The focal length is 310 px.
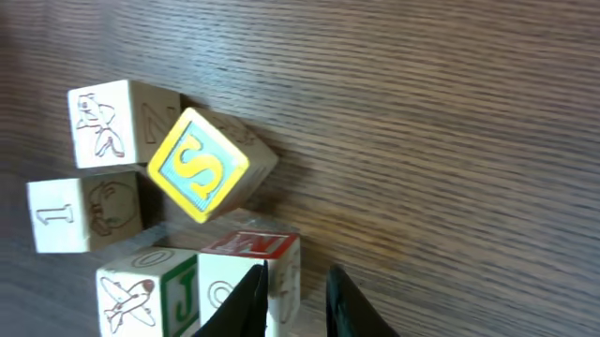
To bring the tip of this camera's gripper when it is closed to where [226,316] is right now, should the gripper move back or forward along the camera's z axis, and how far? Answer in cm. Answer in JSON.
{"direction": "back", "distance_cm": 3.3}

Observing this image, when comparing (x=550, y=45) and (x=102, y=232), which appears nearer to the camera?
(x=550, y=45)

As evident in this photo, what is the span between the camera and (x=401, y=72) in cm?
11.3

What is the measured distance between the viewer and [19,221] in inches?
6.71

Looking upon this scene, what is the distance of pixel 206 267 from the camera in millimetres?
104

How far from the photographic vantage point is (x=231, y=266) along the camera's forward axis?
0.101 m

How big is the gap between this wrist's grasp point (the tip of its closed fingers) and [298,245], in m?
0.030

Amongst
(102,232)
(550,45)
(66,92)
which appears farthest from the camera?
(66,92)

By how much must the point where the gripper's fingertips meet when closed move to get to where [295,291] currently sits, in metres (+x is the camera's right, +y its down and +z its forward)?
(0.000, 0.015, 0.026)

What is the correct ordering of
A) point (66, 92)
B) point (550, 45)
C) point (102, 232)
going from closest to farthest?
1. point (550, 45)
2. point (102, 232)
3. point (66, 92)

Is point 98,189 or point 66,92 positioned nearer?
point 98,189

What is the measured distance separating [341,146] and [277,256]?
4.9 centimetres

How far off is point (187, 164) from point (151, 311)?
59mm

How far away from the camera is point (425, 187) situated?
114mm

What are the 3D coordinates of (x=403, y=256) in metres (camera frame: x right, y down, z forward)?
(0.041, 0.035, 0.118)

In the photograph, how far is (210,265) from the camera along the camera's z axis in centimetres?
10.4

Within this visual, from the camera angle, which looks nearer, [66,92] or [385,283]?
[385,283]

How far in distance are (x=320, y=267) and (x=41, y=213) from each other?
0.385 ft

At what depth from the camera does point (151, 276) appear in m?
0.113

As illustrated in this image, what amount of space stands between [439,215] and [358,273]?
39 millimetres

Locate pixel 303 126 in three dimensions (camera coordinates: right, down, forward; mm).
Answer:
(3, -17, 124)

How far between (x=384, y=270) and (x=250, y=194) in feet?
0.204

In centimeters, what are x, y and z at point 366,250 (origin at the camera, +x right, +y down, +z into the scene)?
(2.8, 3.3, 12.1)

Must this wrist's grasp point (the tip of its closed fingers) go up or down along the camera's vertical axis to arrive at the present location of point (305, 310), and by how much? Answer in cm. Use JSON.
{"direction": "down", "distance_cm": 2.7}

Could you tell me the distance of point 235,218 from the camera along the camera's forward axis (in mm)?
135

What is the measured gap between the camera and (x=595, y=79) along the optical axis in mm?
98
